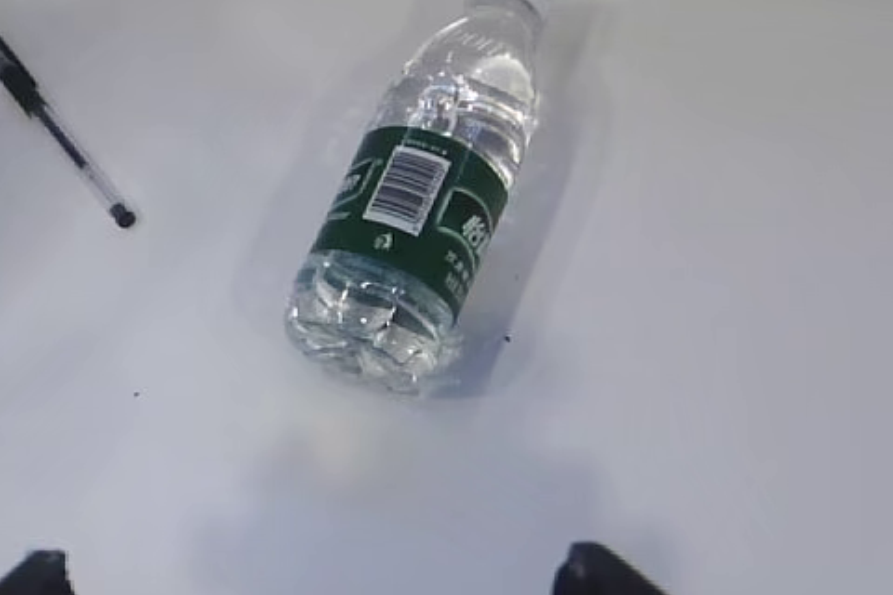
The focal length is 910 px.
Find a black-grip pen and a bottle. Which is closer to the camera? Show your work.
Black-grip pen: pixel (12, 73), depth ≈ 45.0 cm
Bottle: pixel (384, 277), depth ≈ 31.3 cm
Depths: 31.3 < 45.0
Closer to the camera: bottle
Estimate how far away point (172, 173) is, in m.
0.418
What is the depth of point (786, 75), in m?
0.371
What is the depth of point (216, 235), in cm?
40.1
